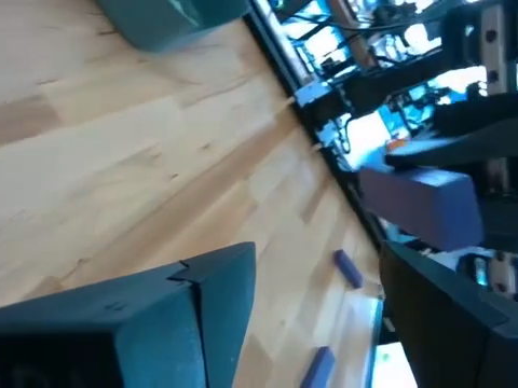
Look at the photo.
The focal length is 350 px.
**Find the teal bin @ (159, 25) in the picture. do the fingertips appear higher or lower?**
Lower.

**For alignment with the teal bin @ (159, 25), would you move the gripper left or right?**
Left.

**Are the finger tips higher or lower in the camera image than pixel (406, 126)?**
Lower.

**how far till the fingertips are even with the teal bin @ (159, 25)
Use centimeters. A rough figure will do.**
30 centimeters.

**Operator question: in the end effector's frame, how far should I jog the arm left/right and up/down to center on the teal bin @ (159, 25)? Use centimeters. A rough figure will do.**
14 centimeters to the left, then 10 centimeters up.

